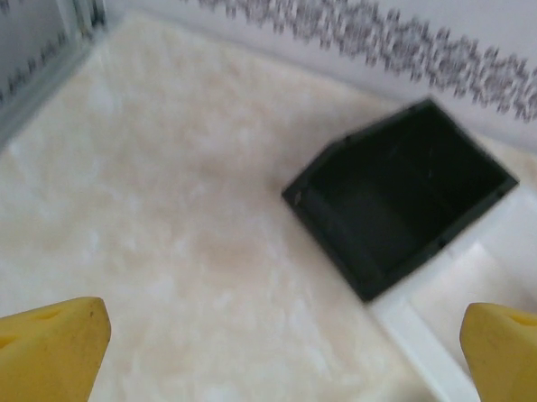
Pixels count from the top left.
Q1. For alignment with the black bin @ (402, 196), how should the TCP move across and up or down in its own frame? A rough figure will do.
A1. 13 cm right, then 10 cm down

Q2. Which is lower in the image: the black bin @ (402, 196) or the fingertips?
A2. the fingertips

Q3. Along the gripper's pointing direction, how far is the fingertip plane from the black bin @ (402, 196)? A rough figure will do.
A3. 28 cm

